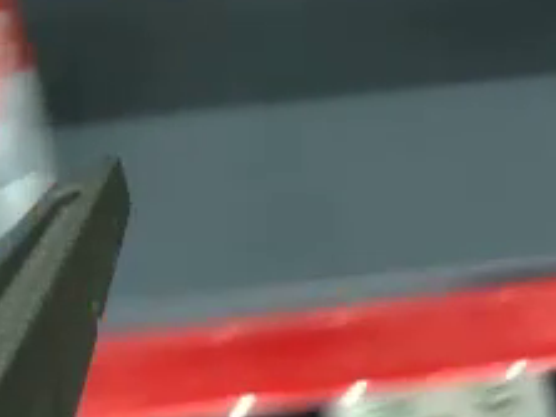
the surface at (305, 240) distance to camera - 13.6 inches
greater camera distance (the surface at (168, 33), the surface at (422, 273)) - The surface at (168, 33)
the surface at (504, 218) distance from lens - 13.7 inches
range to the surface at (509, 11) - 19.0 inches
depth at the surface at (507, 263) - 12.9 inches
the surface at (317, 298) z distance from camera - 12.7 inches
